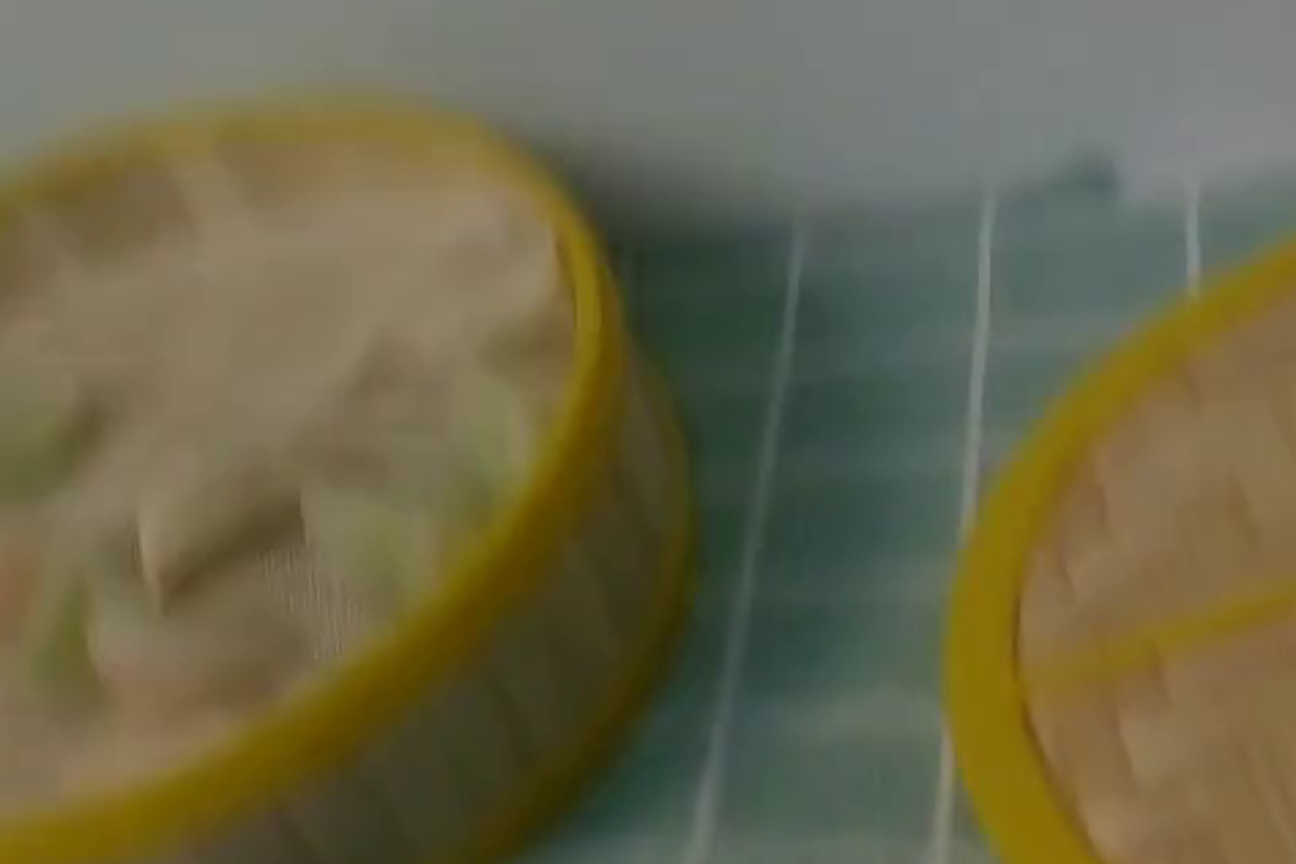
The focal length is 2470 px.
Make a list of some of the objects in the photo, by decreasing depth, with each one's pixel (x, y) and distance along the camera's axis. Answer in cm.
1. beige dumpling: [490, 282]; 57.8 cm
2. green dumpling: [56, 643]; 55.2 cm
3. beige dumpling: [233, 649]; 54.3 cm
4. beige dumpling: [121, 750]; 53.9 cm
5. green dumpling: [493, 422]; 53.2 cm

